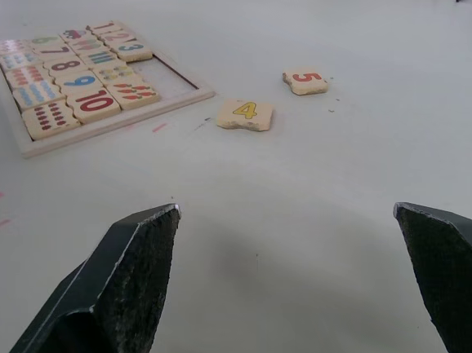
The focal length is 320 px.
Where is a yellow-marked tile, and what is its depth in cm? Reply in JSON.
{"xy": [304, 81], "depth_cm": 24.2}
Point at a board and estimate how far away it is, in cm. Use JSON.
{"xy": [179, 89], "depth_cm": 23.8}
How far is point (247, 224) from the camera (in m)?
0.144
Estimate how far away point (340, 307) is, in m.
0.113
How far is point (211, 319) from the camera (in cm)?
10.9
